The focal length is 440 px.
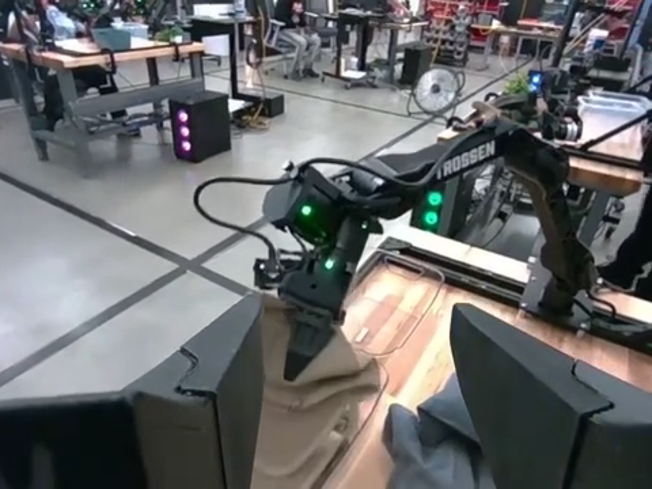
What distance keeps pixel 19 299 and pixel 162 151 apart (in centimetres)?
202.9

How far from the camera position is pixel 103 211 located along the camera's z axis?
115.14 inches

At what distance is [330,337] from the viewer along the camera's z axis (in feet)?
1.651

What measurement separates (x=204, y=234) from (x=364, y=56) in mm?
4394

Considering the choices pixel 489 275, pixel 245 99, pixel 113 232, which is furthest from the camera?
pixel 245 99

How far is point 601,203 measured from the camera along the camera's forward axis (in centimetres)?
160.6

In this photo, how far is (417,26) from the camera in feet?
18.349

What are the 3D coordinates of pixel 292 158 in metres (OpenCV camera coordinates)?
(-0.288, -0.754, 3.872)

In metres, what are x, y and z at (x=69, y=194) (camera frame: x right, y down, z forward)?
(-1.781, -0.345, 3.110)

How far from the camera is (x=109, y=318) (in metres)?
2.045

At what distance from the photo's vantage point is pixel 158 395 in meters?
0.059

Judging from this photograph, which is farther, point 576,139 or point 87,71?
point 87,71

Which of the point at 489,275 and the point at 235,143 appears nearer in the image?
the point at 489,275

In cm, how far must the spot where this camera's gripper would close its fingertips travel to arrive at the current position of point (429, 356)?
68.1

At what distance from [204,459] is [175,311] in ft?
7.138

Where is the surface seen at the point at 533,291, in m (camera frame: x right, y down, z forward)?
(0.422, 0.095, 0.876)

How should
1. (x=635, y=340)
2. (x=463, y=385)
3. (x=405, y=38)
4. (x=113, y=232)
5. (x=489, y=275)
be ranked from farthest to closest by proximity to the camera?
1. (x=405, y=38)
2. (x=113, y=232)
3. (x=489, y=275)
4. (x=635, y=340)
5. (x=463, y=385)

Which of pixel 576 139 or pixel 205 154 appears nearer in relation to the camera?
pixel 576 139

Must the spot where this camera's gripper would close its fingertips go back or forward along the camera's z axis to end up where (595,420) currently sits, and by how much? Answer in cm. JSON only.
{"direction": "back", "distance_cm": 5.2}

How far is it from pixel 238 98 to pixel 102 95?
178.9cm

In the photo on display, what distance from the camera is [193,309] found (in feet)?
6.986

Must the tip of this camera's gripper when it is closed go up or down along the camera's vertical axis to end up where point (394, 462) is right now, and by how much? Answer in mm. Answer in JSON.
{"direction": "down", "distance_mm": 256}

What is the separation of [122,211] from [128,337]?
4.156 ft

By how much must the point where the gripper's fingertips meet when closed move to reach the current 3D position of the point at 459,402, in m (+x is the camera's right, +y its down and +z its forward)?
(0.152, 0.176, 0.426)

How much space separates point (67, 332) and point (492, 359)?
2235mm

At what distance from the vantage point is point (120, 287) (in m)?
2.251

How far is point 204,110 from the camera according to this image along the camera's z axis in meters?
3.600
